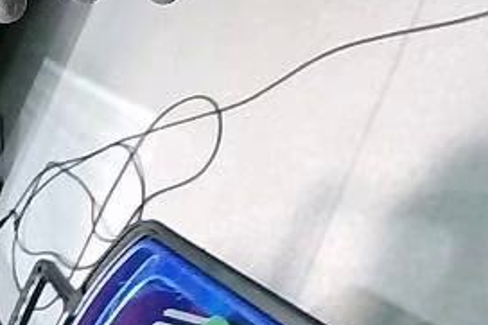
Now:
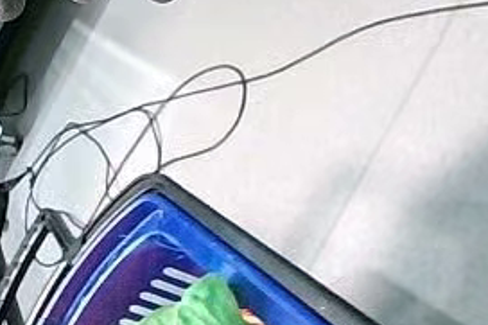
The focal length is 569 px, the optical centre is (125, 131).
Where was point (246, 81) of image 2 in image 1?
[220, 111]
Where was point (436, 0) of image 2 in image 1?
[389, 25]
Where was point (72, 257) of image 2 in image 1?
[74, 308]
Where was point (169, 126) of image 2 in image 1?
[150, 159]
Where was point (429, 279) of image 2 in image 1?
[412, 291]
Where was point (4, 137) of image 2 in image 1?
out of view
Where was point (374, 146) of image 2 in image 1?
[347, 166]
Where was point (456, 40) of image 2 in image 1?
[412, 61]
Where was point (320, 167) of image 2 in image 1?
[298, 191]
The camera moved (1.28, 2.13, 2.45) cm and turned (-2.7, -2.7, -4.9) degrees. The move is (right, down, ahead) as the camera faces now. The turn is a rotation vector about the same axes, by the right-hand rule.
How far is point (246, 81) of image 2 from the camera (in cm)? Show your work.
In image 1: (220, 111)
Lens distortion: small
Corrected for the turn = (220, 111) rotated by (2.7, 2.7, 4.9) degrees = (251, 93)
Disparity in y = 93 - 81 = 12 px
Pixels from centre = 93 - 131 = -38 px
Depth = (focal length * move down - pixels from centre * move ahead) / disparity = (569 * 2.13 - (-38) * 2.45) / 12 = (1211.97 - (-93.1)) / 12 = 1305.07 / 12 = 108.8 cm
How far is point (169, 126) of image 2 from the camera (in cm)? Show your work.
In image 1: (150, 159)
Lens distortion: small
Corrected for the turn = (150, 159) rotated by (2.7, 2.7, 4.9) degrees = (176, 135)
Disparity in y = 135 - 126 = 9 px, too small to triangulate
Estimated depth ~ 120.6 cm
